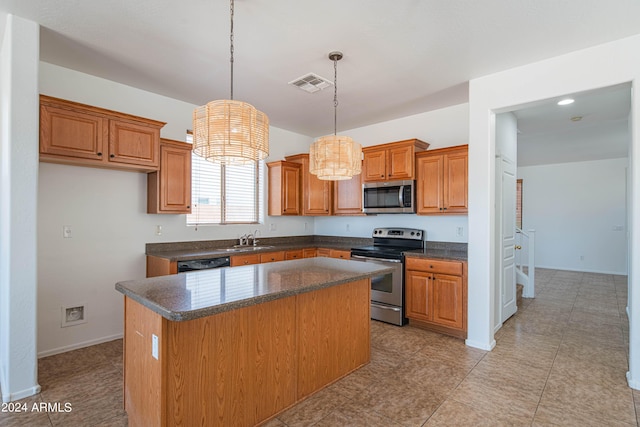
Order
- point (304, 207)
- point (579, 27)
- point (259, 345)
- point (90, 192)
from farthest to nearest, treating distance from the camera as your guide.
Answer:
point (304, 207) → point (90, 192) → point (579, 27) → point (259, 345)

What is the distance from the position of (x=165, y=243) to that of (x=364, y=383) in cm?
277

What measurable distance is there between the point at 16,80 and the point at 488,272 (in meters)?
4.36

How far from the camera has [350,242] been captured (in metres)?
5.32

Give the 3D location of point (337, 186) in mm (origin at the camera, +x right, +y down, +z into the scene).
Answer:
(275, -425, 5113)

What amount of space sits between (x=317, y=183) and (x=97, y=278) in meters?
3.11

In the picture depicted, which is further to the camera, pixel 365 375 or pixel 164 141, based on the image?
pixel 164 141

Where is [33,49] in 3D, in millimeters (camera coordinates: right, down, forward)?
(-2191, -1254, 2484)

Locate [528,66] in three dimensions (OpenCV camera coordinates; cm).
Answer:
(195, -138, 304)

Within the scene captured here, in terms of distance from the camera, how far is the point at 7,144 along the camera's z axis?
95.6 inches

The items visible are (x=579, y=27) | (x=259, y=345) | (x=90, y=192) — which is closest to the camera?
(x=259, y=345)

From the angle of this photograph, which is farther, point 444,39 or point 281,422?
point 444,39

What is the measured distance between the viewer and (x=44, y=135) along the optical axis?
2.78 metres

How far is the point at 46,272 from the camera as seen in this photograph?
311cm

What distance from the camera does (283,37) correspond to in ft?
8.56

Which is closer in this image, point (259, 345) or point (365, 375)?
point (259, 345)

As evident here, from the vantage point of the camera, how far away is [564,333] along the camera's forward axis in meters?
3.78

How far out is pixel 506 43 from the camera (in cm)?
268

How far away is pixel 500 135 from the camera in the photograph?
3.83m

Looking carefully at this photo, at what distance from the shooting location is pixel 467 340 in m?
3.43

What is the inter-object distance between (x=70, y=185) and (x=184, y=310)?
2673mm

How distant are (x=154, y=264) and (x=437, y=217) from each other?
3533 millimetres

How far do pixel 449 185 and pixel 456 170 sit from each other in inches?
7.6
